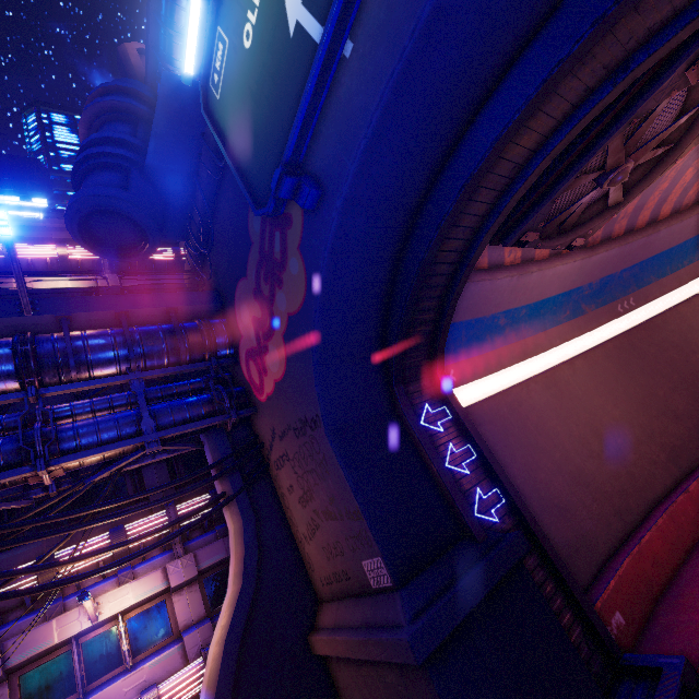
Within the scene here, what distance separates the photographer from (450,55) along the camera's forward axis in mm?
5984

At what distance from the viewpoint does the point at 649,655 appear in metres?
8.52

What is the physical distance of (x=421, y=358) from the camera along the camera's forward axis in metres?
11.7

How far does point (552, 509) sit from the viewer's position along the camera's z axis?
11.8 m

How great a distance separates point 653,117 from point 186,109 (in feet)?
53.0

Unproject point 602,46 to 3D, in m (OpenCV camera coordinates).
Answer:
(4.68, -5.61, 6.47)

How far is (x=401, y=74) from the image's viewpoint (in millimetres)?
5898

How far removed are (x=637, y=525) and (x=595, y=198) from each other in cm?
1186

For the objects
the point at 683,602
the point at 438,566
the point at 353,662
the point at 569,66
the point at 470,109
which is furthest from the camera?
the point at 683,602

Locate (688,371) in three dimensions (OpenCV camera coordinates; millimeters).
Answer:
(17117, 1130, 17641)

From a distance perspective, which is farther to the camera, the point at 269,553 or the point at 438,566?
the point at 269,553

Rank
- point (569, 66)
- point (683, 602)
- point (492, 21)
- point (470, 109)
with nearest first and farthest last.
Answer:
point (492, 21)
point (569, 66)
point (470, 109)
point (683, 602)

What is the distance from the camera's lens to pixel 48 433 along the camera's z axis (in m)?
9.59

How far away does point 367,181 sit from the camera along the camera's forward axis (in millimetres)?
7383

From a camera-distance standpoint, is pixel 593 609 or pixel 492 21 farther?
pixel 593 609

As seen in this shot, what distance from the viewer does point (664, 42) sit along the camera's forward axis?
656 centimetres

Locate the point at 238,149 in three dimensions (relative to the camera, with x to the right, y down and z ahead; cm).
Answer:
(-292, -529, 922)

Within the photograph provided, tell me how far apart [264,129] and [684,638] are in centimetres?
1625

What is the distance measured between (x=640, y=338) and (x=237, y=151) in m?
20.8

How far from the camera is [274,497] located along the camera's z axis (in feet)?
39.7

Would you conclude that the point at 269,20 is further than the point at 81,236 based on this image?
No

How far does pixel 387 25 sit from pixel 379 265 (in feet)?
15.5

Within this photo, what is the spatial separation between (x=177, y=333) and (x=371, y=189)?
8.40 metres
